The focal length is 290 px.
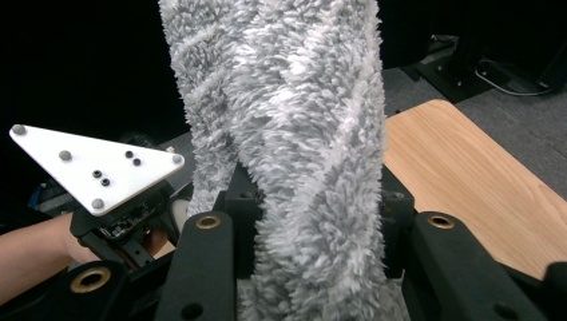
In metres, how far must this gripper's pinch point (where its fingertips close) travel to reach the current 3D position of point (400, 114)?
0.461

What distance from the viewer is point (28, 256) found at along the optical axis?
0.273m

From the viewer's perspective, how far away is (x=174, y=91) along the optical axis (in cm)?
111.3

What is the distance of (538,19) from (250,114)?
1502 millimetres

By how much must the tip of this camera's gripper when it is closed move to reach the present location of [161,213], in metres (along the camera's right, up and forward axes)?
(-0.102, -0.034, 0.110)

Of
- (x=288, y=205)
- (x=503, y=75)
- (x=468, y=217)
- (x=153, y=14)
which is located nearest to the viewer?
(x=288, y=205)

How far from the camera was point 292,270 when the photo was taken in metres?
0.072

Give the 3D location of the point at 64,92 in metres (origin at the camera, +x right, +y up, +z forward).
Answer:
(-0.724, 0.223, 0.958)

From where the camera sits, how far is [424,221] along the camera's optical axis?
0.073 m

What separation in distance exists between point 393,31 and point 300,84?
1288mm

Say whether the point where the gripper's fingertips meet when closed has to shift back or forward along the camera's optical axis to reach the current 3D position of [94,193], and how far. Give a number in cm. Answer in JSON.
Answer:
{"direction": "forward", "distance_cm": 5.3}

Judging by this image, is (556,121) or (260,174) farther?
(556,121)

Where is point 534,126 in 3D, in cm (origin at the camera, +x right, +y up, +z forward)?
(102.1, 13.7, 117.1)

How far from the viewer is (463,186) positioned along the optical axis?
16.37 inches

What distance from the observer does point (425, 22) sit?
1.176 m

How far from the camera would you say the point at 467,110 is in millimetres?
1279

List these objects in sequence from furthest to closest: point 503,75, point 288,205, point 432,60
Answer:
1. point 432,60
2. point 503,75
3. point 288,205

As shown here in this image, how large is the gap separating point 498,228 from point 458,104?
1.114 meters

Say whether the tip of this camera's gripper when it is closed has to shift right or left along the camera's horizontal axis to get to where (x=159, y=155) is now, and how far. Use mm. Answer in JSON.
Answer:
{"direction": "left", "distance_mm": 88}

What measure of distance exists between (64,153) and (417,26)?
1.337m

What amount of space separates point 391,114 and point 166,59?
3.215 ft

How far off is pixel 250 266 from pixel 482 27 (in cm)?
150.3

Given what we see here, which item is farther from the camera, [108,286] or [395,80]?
[395,80]

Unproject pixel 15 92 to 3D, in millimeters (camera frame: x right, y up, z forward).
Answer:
(-837, 210, 905)

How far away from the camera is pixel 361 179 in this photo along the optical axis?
0.241ft

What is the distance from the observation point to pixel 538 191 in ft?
1.285
